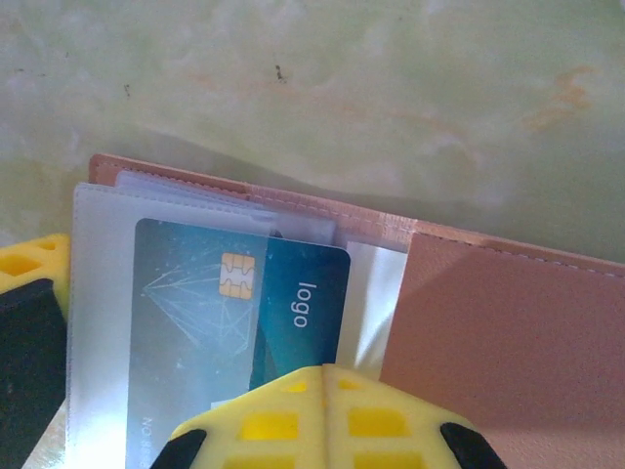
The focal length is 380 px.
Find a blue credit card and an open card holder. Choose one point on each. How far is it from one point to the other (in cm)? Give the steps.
Blue credit card: at (283, 303), depth ≈ 9.2 cm
Open card holder: at (508, 332), depth ≈ 8.4 cm
Gap across the image ≈ 5.1 cm
Depth gap = 9.2 - 8.4 = 0.8 cm
Distance = sqrt(gap across the image^2 + depth gap^2) = sqrt(5.1^2 + 0.8^2) = 5.2 cm
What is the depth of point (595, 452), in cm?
8.1
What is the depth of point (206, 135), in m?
0.11
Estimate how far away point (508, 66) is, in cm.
8.0
